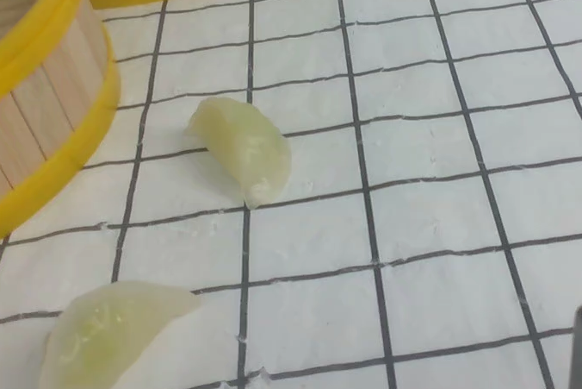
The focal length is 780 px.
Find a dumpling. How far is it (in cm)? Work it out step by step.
Position in the image: (117, 316)
Endpoints: (61, 315), (125, 370)
Apparent size = sqrt((125 - 61)^2 + (370 - 315)^2) = 84 px
True size: about 2.7 cm
Depth = focal length * true size / apparent size = 780 * 2.7 / 84 = 25.1 cm
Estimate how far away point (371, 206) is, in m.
0.304
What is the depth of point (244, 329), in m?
0.268
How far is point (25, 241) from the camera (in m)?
0.311
